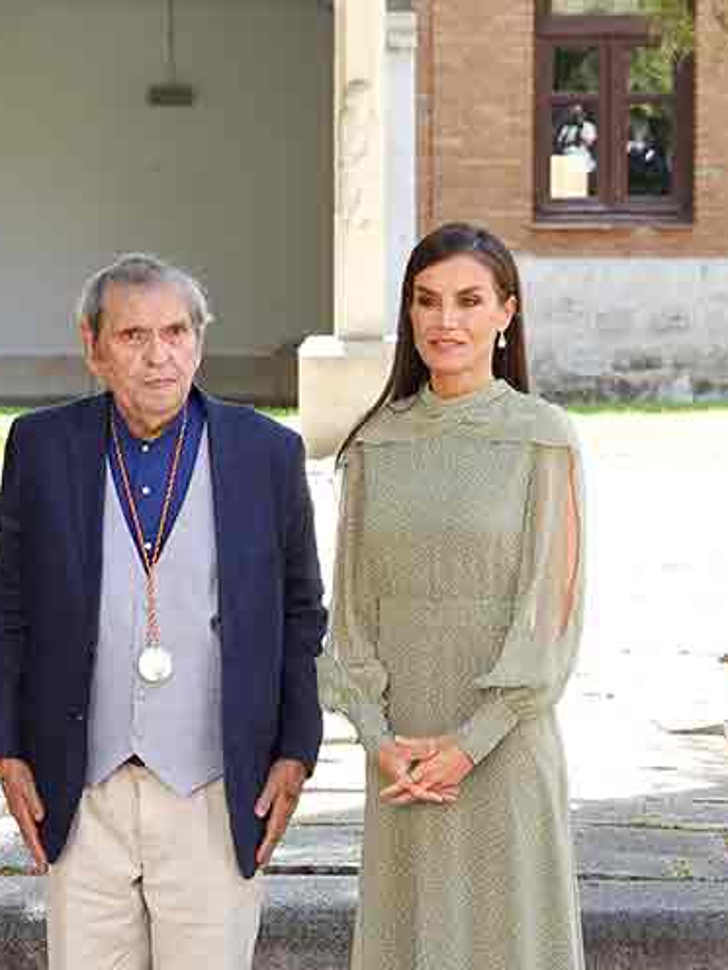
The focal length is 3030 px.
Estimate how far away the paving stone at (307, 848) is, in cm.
692.6
